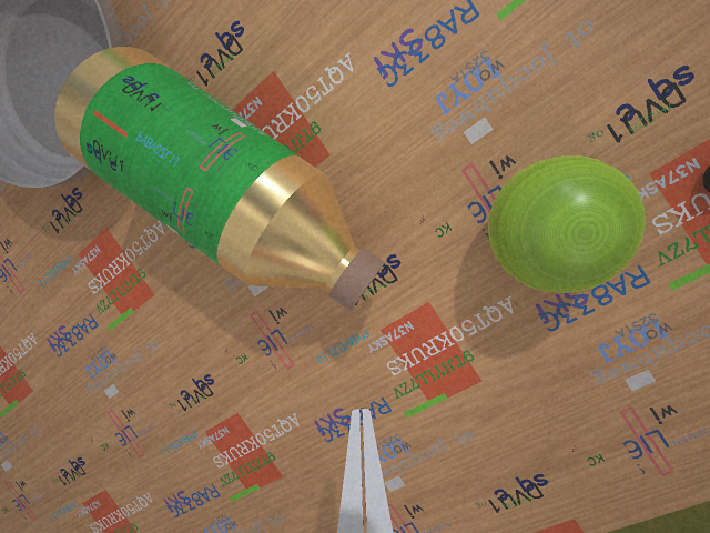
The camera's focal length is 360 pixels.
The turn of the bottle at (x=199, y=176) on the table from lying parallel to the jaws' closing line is 35 deg.
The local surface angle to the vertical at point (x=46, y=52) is 90 deg.
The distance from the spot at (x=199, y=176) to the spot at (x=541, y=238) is 14.1 centimeters.
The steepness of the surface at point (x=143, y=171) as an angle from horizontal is 9 deg.
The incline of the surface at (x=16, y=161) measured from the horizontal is 55 deg.
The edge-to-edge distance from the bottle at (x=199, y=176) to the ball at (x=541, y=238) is 5.0 centimeters.
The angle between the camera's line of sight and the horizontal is 73 deg.
